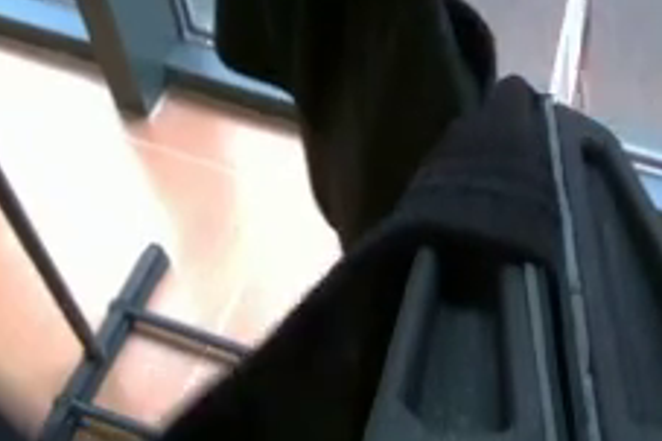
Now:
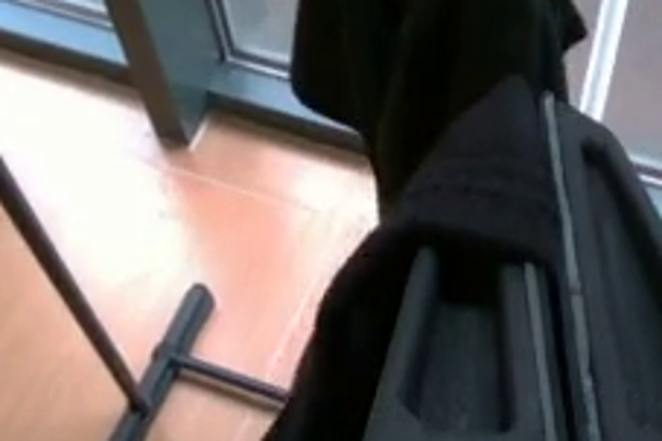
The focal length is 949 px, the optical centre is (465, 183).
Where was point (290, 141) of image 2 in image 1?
[242, 113]
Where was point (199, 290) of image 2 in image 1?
[155, 250]
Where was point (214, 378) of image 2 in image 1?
[168, 330]
